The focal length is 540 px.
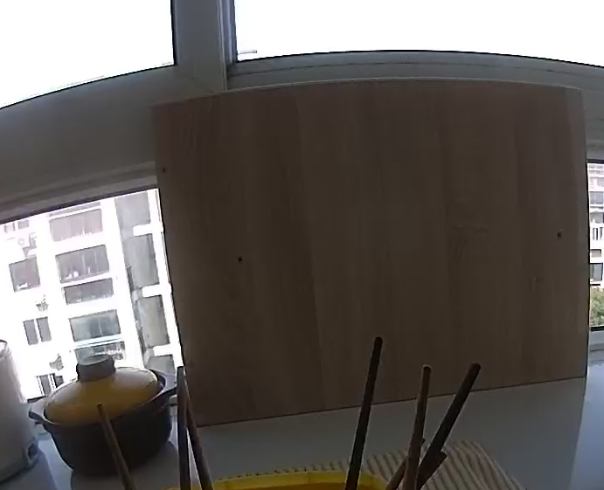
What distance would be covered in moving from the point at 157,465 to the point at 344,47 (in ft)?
2.007

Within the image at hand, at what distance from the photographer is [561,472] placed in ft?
1.508

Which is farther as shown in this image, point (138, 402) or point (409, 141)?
point (409, 141)

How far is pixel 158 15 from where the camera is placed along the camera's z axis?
0.683 m

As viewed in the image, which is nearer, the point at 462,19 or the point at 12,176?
the point at 12,176

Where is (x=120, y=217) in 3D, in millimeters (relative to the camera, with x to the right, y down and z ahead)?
(-260, -50, 745)

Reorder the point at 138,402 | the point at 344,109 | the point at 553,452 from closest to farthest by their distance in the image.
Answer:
1. the point at 553,452
2. the point at 138,402
3. the point at 344,109

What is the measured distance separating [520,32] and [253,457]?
73.7 cm

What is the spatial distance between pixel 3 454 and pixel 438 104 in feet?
2.284

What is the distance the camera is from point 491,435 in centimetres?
55.3

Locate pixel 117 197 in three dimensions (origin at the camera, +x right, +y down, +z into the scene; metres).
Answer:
(-0.262, -0.078, 0.741)

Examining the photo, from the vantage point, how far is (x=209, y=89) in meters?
0.672

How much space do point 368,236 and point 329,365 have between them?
171mm

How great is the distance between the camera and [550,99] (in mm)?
665

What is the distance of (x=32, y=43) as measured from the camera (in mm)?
672

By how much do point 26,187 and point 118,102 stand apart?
16.5 centimetres

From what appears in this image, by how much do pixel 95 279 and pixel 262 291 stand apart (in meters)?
0.273

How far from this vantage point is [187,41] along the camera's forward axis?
66.3 centimetres

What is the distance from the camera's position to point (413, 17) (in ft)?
2.461

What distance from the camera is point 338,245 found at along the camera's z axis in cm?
66.1

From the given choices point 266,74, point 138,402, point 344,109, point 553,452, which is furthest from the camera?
point 266,74

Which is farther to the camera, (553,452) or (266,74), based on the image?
(266,74)

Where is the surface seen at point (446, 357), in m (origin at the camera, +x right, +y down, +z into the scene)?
(0.190, 0.145, 0.678)
